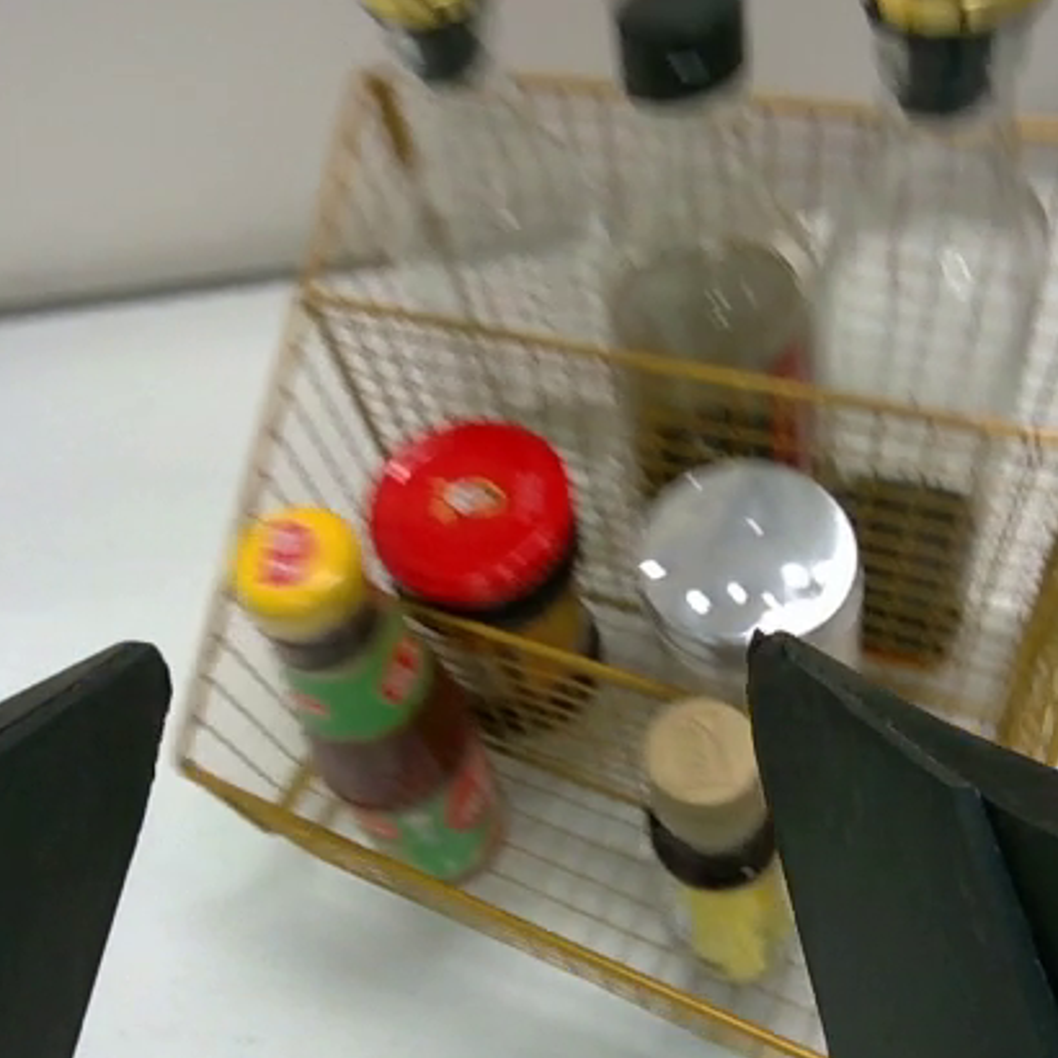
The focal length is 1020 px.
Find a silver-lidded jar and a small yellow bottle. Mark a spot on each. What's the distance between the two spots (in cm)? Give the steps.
Silver-lidded jar: at (749, 553), depth ~ 26.6 cm
Small yellow bottle: at (705, 842), depth ~ 24.8 cm
Difference in the image plane ~ 7.2 cm
Depth difference = 26.6 - 24.8 = 1.8 cm
Straight-line distance = sqrt(difference in the image plane**2 + depth difference**2) = sqrt(7.2**2 + 1.8**2) = 7.4 cm
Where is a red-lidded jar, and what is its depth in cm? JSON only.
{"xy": [473, 517], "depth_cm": 31.3}
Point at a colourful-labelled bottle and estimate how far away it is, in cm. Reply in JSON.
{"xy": [370, 687], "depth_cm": 27.6}
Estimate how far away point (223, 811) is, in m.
0.466
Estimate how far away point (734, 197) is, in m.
0.273
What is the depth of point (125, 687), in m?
0.134
